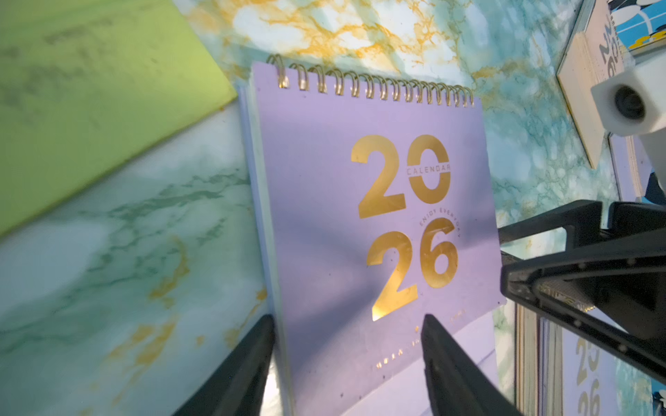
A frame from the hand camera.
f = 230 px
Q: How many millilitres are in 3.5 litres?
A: There are 3,500 millilitres in 3.5 litres.
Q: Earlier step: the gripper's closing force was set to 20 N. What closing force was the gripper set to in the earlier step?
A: The gripper's closing force was set to 20 N.
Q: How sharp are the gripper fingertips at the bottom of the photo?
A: Blurry and out of focus
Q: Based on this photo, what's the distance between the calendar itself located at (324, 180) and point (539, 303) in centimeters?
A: About 12.2 centimeters.
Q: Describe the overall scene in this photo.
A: A spiral-bound purple desk calendar with gold lettering sits on a marble-patterned surface, with black gripper parts around it. A flat yellow-green object is at the left, and more calendars are partly visible along the right side.
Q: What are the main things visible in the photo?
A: Calendars, a yellow-green flat object, black gripper parts, a marbled surface
